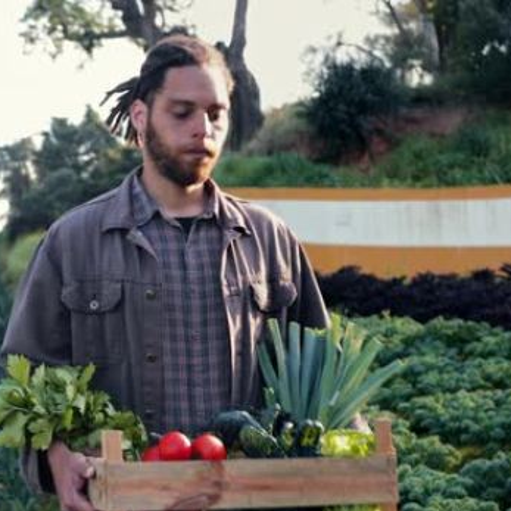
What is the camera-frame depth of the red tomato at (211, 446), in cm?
262.5
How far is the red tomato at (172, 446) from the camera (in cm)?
265.0
